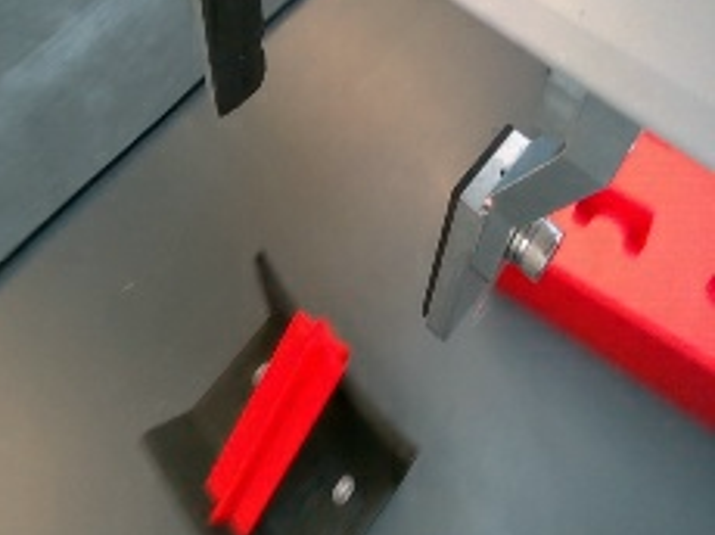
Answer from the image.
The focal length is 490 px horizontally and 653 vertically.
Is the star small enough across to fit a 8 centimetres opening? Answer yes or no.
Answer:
Yes
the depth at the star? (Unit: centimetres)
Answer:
26.1 centimetres
